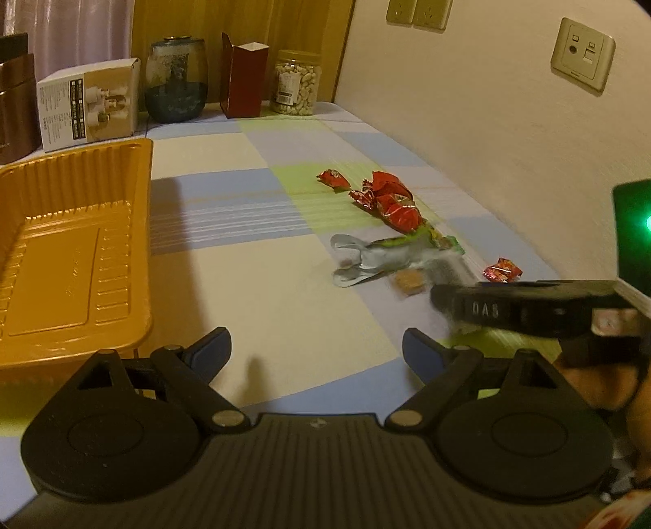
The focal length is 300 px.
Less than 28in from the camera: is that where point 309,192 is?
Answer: yes
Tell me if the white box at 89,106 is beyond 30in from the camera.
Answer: no
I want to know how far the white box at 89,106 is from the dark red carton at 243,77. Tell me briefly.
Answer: ~11.4in
